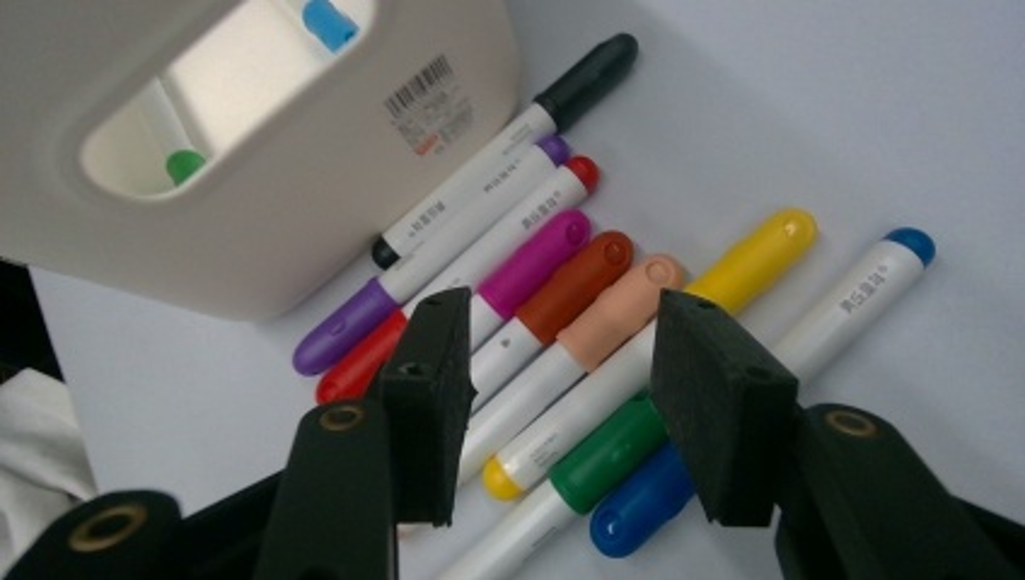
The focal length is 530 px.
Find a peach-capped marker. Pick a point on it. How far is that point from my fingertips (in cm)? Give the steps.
Where the fingertips would meet: at (553, 331), depth ≈ 11.2 cm
Peach-capped marker: at (624, 308), depth ≈ 17.0 cm
Forward = object depth - fingertip depth = 17.0 - 11.2 = 5.8 cm
Right of the fingertips ≈ 2.8 cm
Down from the fingertips ≈ -0.3 cm
Straight-line distance = sqrt(forward^2 + right^2 + down^2) = sqrt(5.8^2 + 2.8^2 + (-0.3)^2) = 6.4 cm
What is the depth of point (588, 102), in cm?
20.6
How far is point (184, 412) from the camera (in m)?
0.220
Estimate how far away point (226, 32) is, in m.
0.284
